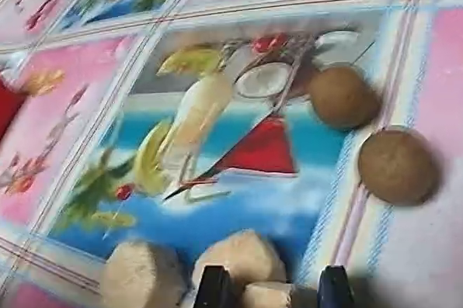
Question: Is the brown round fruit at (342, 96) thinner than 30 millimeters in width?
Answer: Yep.

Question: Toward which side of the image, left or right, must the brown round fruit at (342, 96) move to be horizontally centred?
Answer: left

